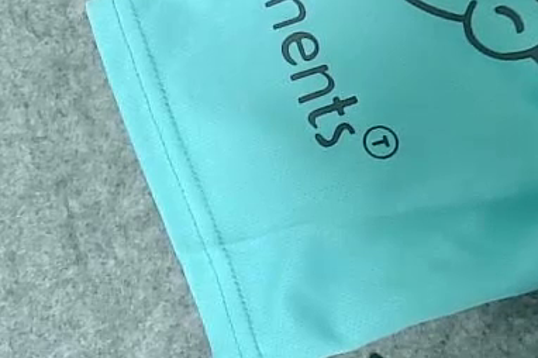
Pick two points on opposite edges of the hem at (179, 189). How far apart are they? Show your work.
Physical span ≈ 1.7 cm
Edge pixels: (155, 199), (201, 182)
Span in pixels = √((201 - 155)² + (199 - 182)²) = 49 px
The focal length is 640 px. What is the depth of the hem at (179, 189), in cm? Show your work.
Distance from the camera = focal length × physical span / span in pixels = 640 × 1.7 / 49 = 22.2 cm
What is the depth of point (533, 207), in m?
0.204
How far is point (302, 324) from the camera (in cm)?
21.4
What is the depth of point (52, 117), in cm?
22.2
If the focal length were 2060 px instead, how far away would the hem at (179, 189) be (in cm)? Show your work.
Distance from the camera = focal length × physical span / span in pixels = 2060 × 1.7 / 49 = 71.5 cm
